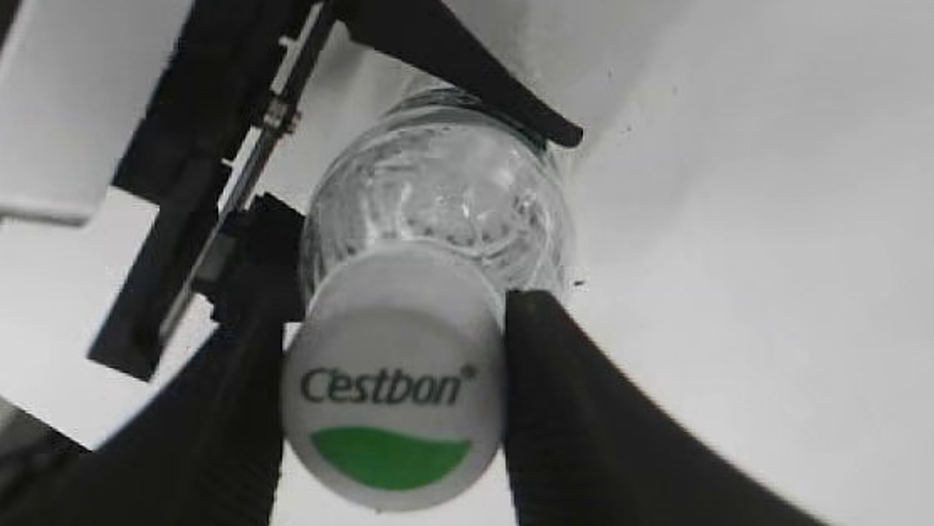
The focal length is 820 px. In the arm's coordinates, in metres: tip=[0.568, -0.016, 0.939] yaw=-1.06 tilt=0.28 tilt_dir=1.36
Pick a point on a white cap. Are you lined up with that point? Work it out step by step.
White cap: at (393, 399)
Spot straight below the gripper: (398, 353)
Gap right in the picture ≈ 0.003 m
Gap up in the picture ≈ 0.004 m
Picture right, in the arm's axes = (cos(yaw), sin(yaw)) = (cos(-1.06), sin(-1.06)) = (0.489, -0.872)
Picture up, in the arm's axes = (-sin(yaw), cos(yaw)) = (0.872, 0.489)
Move = gap right × picture right + gap up × picture up = 0.003 × (0.489, -0.872) + 0.004 × (0.872, 0.489) = (0.005, -0.001) m
Target = tip + move = (0.568, -0.016) + (0.005, -0.001) = (0.573, -0.017) m
Distance to move = √(0.005² + (-0.001)²) = 0.005 m
Lined up (within 0.02 m)? 0.005 < 0.02, so yes
